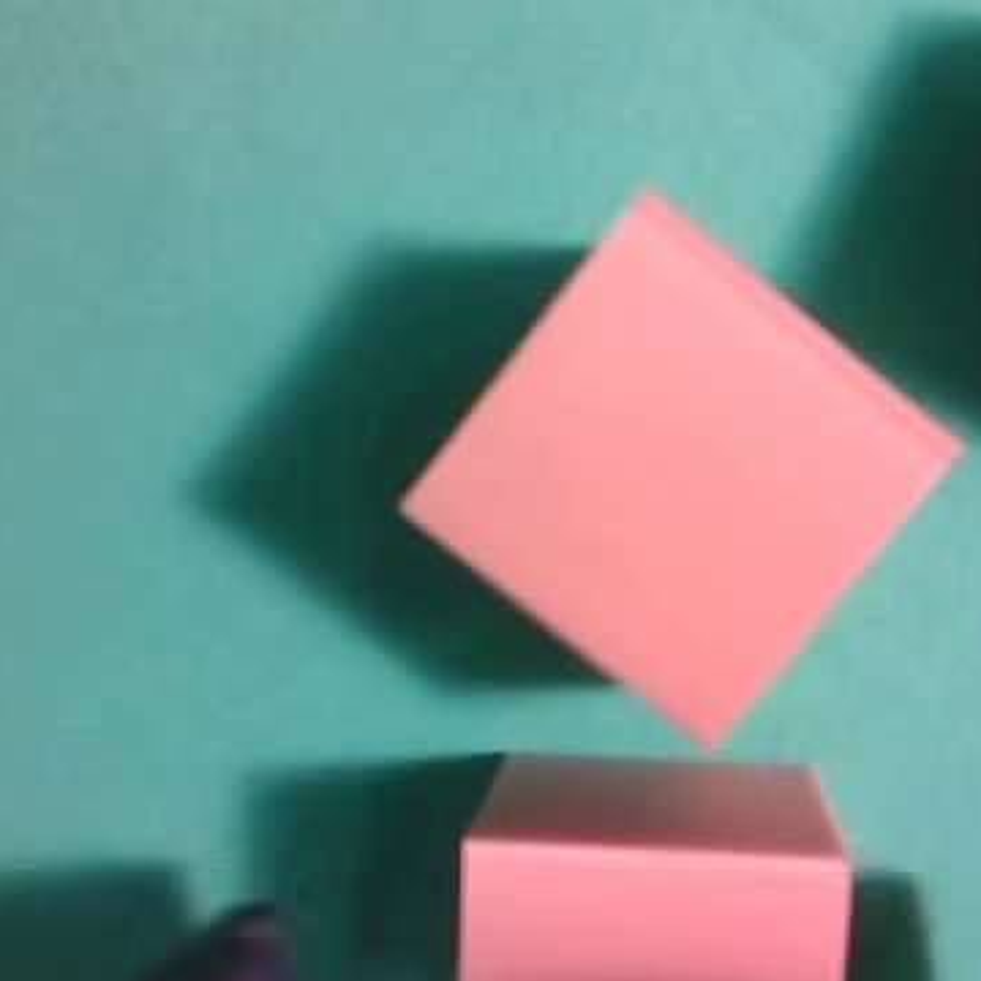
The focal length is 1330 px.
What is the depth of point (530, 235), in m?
0.13
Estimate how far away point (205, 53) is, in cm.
12.7
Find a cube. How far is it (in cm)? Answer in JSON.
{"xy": [679, 475], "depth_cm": 10.1}
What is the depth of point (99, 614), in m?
0.13
